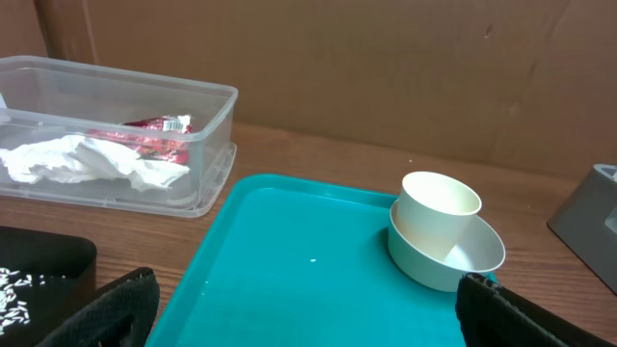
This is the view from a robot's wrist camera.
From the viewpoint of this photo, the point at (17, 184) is fourteen inches away.
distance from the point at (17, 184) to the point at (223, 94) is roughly ten inches
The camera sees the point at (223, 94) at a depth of seventeen inches.
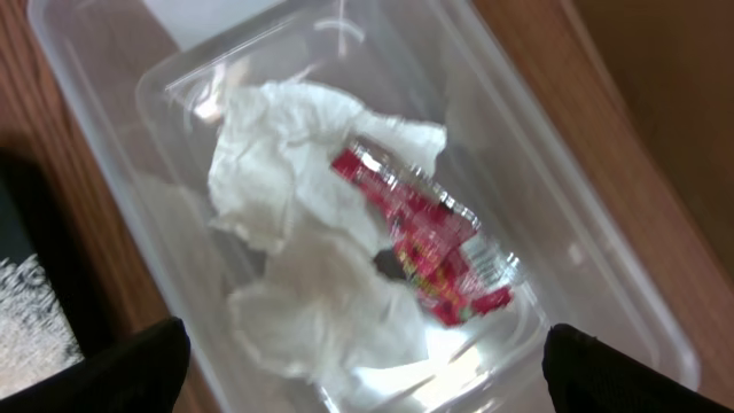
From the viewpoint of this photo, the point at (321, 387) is ten inches away.
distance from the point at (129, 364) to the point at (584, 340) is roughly four inches
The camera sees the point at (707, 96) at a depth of nine inches.
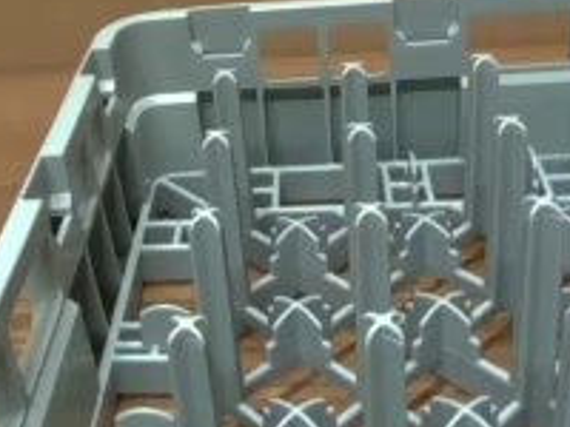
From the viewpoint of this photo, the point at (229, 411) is fourteen inches away.
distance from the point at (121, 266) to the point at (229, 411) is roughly four inches
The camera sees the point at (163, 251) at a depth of sixteen inches.
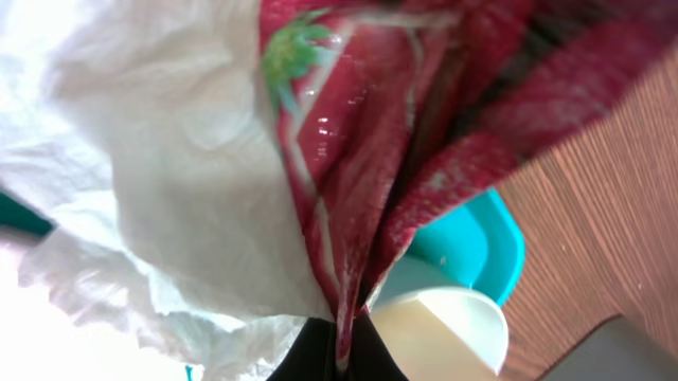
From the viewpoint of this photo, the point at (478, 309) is seven inches away.
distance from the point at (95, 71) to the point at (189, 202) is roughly two inches
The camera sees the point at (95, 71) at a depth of five inches.
